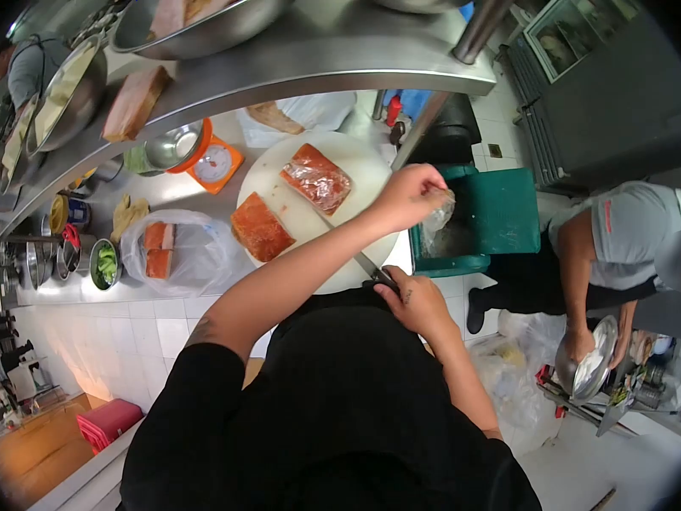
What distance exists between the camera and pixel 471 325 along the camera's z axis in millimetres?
1436

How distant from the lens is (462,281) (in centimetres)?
146.2

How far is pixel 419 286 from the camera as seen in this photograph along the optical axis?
417mm

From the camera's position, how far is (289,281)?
352 mm

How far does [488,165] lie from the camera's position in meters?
1.489

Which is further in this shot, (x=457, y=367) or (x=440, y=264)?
(x=440, y=264)

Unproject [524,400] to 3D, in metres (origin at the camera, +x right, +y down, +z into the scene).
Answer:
(1.026, 0.792, 1.021)

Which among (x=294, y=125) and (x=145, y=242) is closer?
(x=294, y=125)

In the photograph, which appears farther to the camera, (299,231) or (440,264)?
(440,264)

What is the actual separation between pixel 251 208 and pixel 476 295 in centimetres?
132.7

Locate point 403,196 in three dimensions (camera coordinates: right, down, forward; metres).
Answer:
(0.089, -0.083, 0.355)

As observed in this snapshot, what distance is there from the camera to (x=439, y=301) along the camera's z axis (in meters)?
0.416

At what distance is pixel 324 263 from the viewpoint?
1.202 feet

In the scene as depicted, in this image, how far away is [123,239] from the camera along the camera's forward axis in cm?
54.0

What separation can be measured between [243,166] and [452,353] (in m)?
0.665

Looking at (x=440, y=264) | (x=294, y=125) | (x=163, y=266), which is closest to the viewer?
(x=294, y=125)

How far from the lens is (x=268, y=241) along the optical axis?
0.514 m

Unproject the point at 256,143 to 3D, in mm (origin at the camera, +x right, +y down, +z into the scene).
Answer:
(-194, -265, 556)

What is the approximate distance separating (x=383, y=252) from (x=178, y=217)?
52.3 cm

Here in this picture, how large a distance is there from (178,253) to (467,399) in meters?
0.788

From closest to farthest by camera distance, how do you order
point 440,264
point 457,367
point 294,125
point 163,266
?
1. point 457,367
2. point 294,125
3. point 163,266
4. point 440,264

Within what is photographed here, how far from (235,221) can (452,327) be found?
1.497ft

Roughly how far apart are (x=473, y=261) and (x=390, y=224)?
423 millimetres
